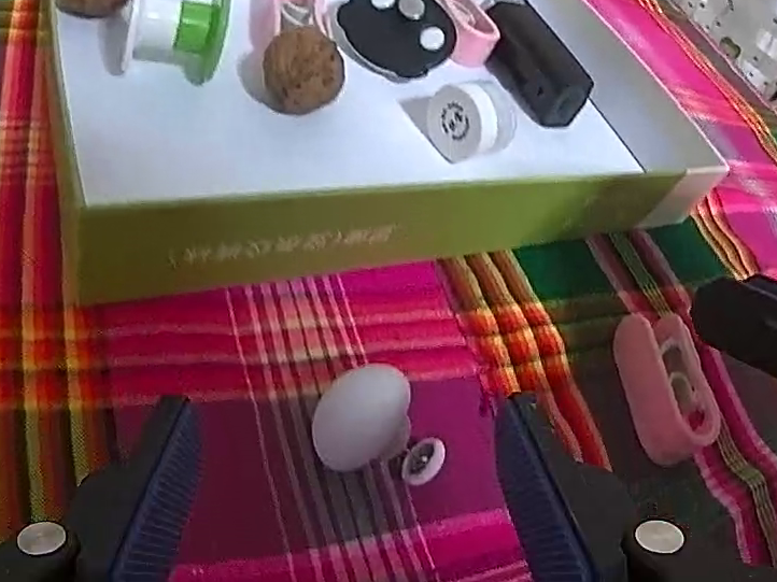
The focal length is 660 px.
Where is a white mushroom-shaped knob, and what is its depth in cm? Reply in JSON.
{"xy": [358, 420], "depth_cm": 13.4}
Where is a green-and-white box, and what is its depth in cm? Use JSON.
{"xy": [348, 241], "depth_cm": 16.9}
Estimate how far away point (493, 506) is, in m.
0.15
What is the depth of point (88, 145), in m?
0.18
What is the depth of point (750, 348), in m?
0.15
